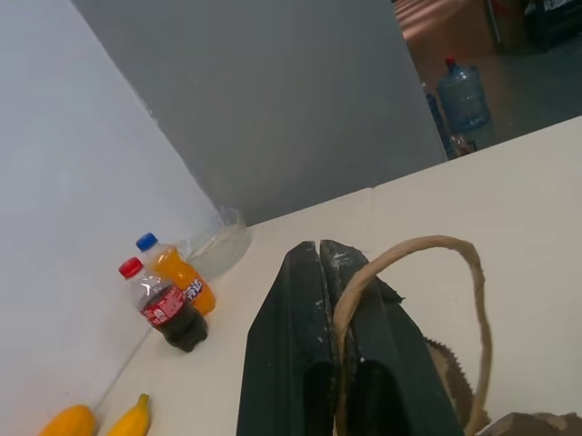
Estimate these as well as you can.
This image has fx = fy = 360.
how far is it the spot at pixel x=174, y=315 to the spot at pixel x=134, y=203
In centimetres, please. No need to be exact. Digits only.
=> 29
How far does the camera sit from the spot at pixel x=174, y=315? In centimetres, please. No need to be exact. Digits only.
=> 49
How do the spot at pixel x=359, y=196 and the spot at pixel x=202, y=328 compare, which is closer to the camera?
=> spot at pixel x=202, y=328
Which one is less deep in the scene, the spot at pixel x=204, y=341 or the spot at pixel x=217, y=196?
=> spot at pixel x=204, y=341
I'd like the distance from the camera to the spot at pixel x=134, y=203. In centimetres, please. No need to be exact. Digits only.
=> 68
